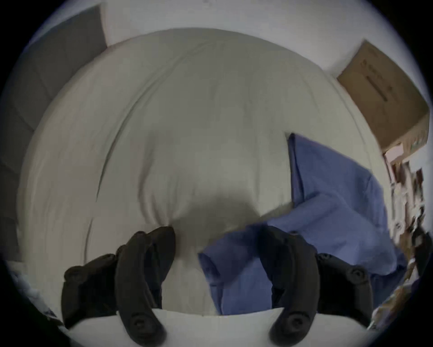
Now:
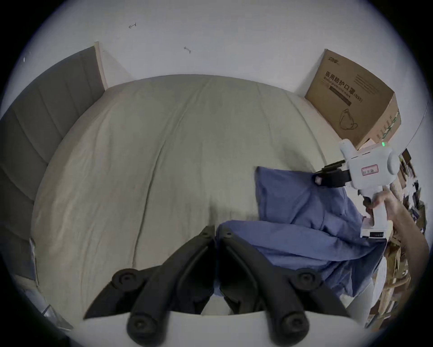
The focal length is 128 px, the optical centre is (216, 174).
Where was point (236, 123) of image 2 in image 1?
[266, 71]
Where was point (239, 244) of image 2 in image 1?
on the gripper
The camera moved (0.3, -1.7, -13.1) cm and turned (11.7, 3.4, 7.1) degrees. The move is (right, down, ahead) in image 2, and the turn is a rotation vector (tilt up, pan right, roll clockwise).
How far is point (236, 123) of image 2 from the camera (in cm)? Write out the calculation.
In image 1: (266, 71)
Lens distortion: too large to triangulate
Estimated depth ≈ 35.9 cm
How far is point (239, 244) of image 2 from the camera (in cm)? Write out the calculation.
In image 1: it moves with the camera, so can't triangulate
Estimated depth ≈ 7.7 cm
